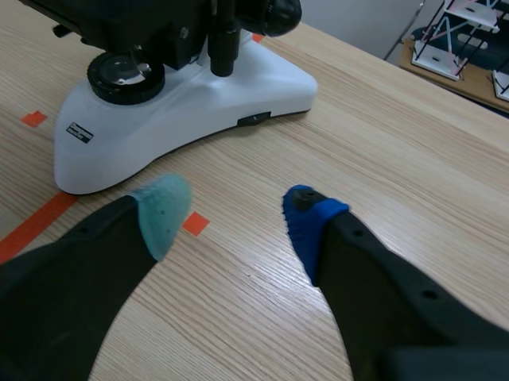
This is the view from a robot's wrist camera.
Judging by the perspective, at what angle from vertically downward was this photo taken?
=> Roughly 32 degrees.
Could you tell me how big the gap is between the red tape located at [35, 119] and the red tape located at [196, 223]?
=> Roughly 19.4cm.
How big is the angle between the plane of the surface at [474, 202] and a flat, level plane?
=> Roughly 0 degrees.
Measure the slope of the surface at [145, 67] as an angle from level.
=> Roughly 5 degrees.
